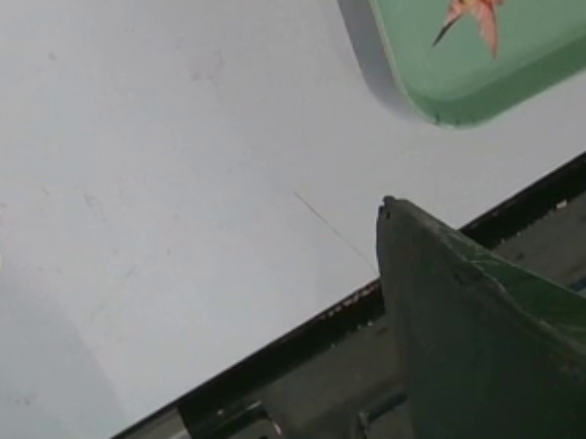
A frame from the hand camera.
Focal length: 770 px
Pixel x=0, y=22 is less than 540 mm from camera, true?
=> yep
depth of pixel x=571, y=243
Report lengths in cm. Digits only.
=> 48.7
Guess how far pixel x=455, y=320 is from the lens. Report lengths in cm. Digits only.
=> 11.0
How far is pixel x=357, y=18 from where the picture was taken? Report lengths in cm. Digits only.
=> 37.7
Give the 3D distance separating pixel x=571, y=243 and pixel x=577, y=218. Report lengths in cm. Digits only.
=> 1.6
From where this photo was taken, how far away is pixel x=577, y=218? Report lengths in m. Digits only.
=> 0.482
